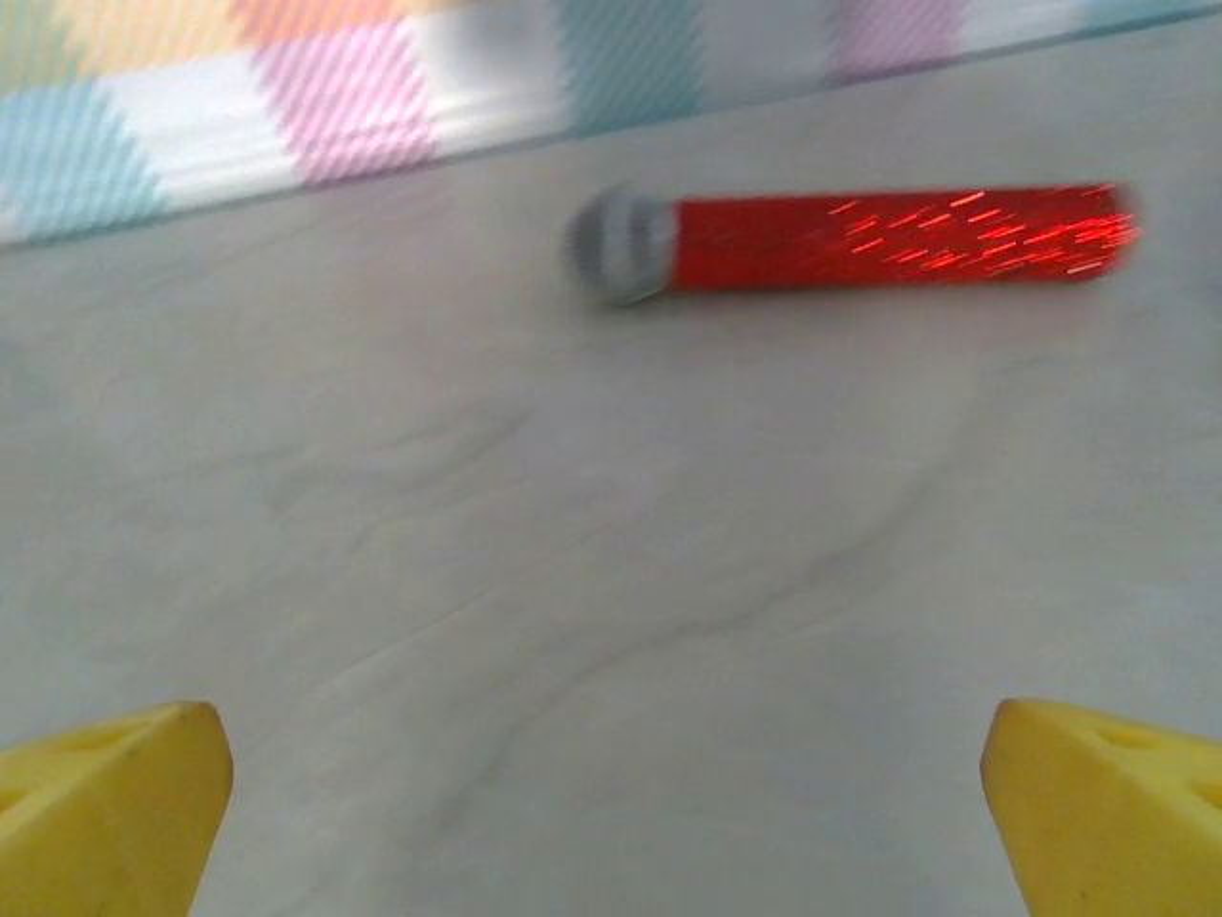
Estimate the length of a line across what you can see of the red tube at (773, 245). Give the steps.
Real size ~ 23.3 cm
Endpoints: (566, 247), (1133, 243)
Size in pixels = sqrt((1133 - 566)**2 + (247 - 243)**2) = 567 px
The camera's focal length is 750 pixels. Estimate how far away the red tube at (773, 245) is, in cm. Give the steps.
Distance = focal length * real size / size in pixels = 750 * 23.3 / 567 = 30.8 cm
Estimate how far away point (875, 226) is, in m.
0.31
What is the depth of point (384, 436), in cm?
30.7
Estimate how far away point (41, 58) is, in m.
0.41
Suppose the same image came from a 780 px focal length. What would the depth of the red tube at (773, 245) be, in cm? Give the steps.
Distance = focal length * real size / size in pixels = 780 * 23.3 / 567 = 32.1 cm
